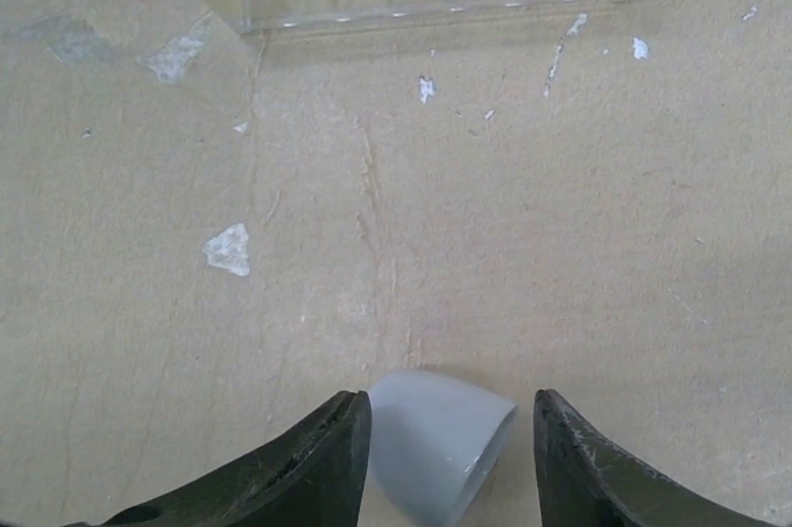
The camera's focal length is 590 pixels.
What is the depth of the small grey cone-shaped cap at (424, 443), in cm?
16.6
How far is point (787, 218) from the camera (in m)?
0.187
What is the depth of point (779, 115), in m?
0.188
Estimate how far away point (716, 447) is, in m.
0.186
